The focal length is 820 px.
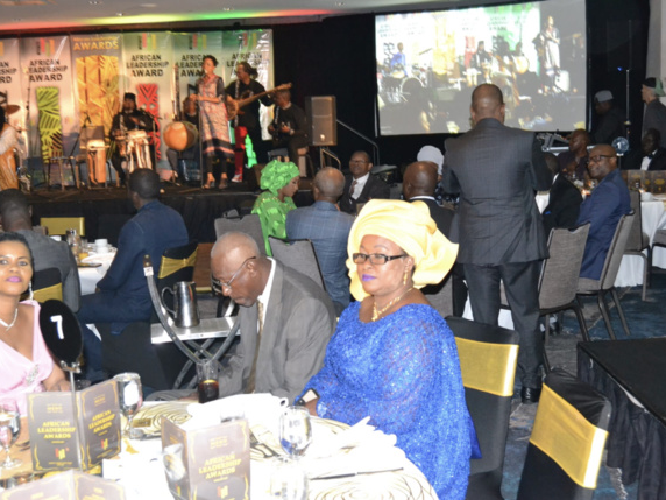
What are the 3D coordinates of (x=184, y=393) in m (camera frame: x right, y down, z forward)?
(-0.60, 0.58, 3.31)

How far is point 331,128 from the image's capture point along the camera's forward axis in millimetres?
12650

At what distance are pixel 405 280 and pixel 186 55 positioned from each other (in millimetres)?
13144

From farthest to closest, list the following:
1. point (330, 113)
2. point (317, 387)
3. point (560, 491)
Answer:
point (330, 113), point (317, 387), point (560, 491)

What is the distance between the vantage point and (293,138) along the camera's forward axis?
41.0 feet

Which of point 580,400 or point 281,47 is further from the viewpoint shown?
point 281,47

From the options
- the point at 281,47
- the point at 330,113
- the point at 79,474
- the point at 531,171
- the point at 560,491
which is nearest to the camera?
the point at 79,474

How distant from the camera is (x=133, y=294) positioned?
4787 mm

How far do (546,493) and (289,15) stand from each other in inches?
542

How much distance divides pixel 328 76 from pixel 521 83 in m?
3.55

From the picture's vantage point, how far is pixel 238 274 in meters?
2.99

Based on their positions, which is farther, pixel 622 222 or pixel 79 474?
pixel 622 222

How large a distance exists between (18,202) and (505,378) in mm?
3230

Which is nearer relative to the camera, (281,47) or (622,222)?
(622,222)

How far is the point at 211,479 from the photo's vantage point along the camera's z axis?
1824 millimetres

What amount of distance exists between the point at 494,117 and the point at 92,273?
2.76 m

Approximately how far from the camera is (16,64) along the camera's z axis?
14.9 meters

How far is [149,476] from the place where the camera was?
6.82ft

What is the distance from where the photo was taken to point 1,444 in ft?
7.29

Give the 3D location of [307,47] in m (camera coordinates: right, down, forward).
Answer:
(-0.46, -3.69, 14.99)

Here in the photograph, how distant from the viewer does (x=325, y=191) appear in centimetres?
538

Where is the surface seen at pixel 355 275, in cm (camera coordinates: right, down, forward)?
(8, 9, 277)

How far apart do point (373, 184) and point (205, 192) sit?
14.5ft
